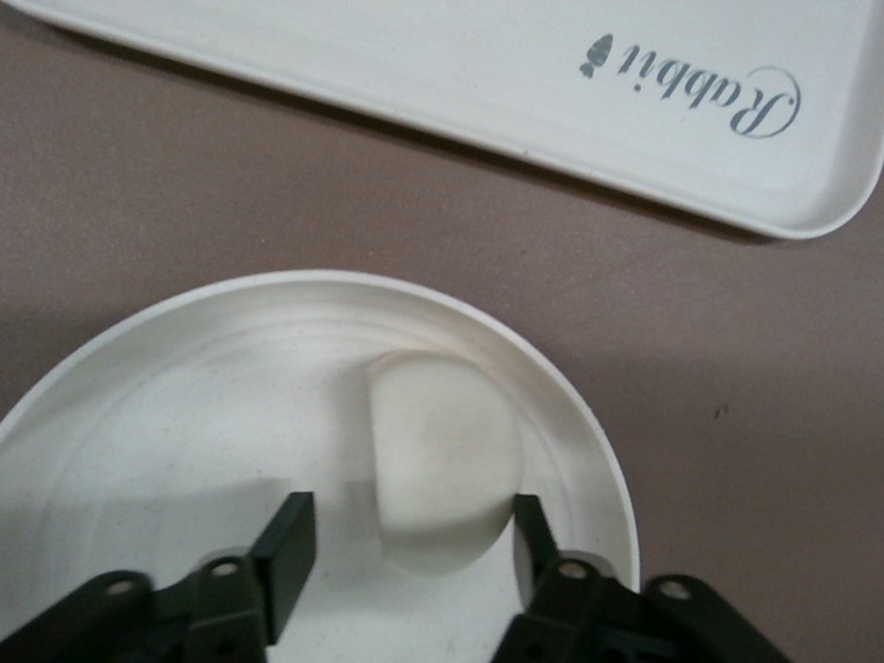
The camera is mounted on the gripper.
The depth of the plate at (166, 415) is 161 mm.
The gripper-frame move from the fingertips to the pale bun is 9 mm right, 31 mm up and 19 mm back.
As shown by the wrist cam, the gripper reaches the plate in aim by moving up.
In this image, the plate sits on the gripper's left.
